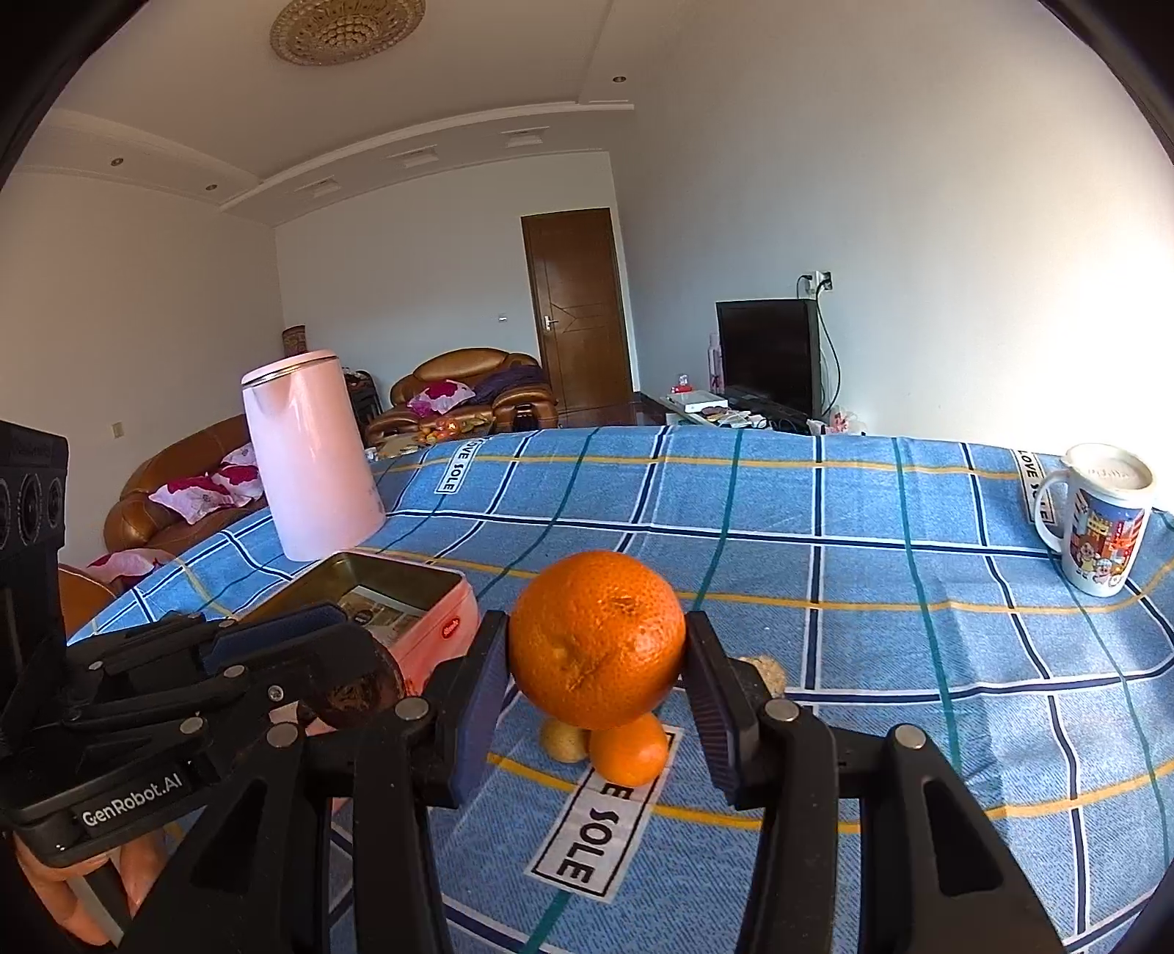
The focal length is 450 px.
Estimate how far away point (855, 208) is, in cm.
107.7
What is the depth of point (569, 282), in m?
4.049
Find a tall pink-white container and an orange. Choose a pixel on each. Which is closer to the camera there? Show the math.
Tall pink-white container: at (315, 472), depth ≈ 40.7 cm
Orange: at (596, 627), depth ≈ 10.0 cm
Depths: 10.0 < 40.7
Closer to the camera: orange
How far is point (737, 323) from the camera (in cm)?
185.3
